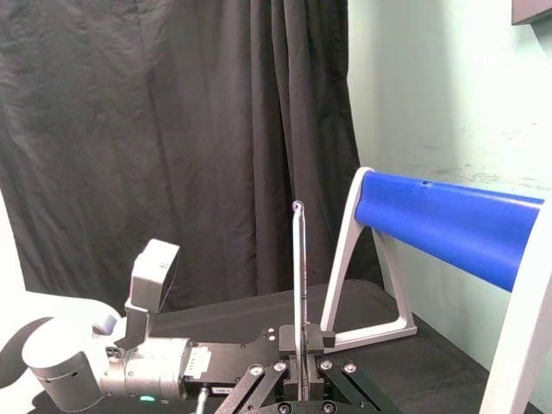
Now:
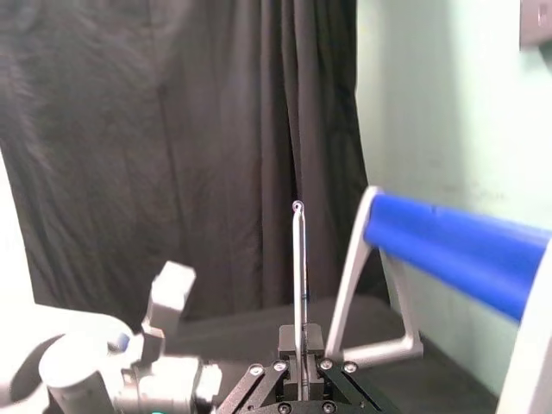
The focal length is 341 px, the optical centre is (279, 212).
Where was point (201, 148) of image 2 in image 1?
[192, 137]
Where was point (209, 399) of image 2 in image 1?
[197, 377]
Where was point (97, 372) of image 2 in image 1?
[82, 352]
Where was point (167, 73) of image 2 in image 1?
[156, 60]
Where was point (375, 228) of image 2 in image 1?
[367, 208]
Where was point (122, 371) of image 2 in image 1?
[108, 351]
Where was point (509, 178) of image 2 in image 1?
[501, 159]
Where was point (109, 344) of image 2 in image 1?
[95, 326]
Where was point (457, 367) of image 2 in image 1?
[450, 347]
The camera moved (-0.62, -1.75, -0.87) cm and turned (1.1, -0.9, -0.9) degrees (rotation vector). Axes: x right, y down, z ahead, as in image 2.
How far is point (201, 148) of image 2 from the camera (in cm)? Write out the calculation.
Same point in image 1: (192, 137)
Lens distortion: small
Without the rotation = (192, 137) rotated by (-1.1, 0.9, 0.9) degrees = (199, 143)
Disparity in y = 143 - 148 = -5 px, too small to triangulate
Depth: about 117.3 cm
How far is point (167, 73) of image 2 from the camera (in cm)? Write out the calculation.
Same point in image 1: (156, 60)
Lens distortion: small
Without the rotation = (156, 60) rotated by (-1.1, 0.9, 0.9) degrees = (165, 67)
Disparity in y = 67 - 73 = -6 px, too small to triangulate
Depth: about 114.2 cm
